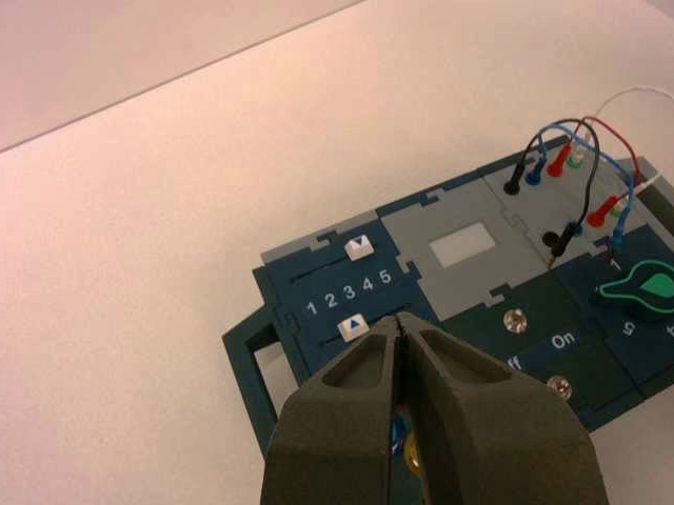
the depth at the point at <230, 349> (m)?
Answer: Close to 0.329 meters.
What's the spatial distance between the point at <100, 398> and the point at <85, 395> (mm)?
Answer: roughly 14 millimeters
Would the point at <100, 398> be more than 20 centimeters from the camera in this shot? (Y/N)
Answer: Y.
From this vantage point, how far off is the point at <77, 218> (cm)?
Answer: 49.6 centimeters.
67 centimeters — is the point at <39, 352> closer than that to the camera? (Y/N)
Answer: Y.
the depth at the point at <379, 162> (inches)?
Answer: 20.2 inches or so.
